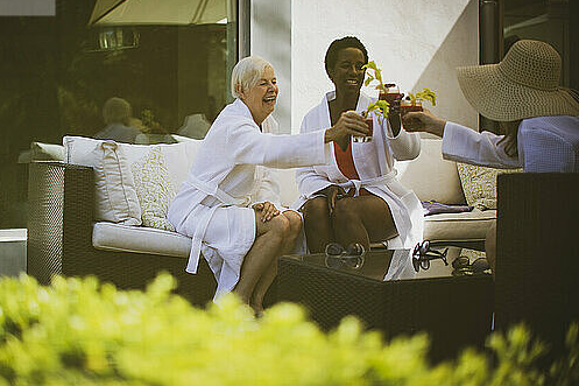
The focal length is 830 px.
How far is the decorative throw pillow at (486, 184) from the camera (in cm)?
514.8
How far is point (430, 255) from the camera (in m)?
3.22
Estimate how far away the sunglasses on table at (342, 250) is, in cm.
309.8
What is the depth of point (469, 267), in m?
3.10
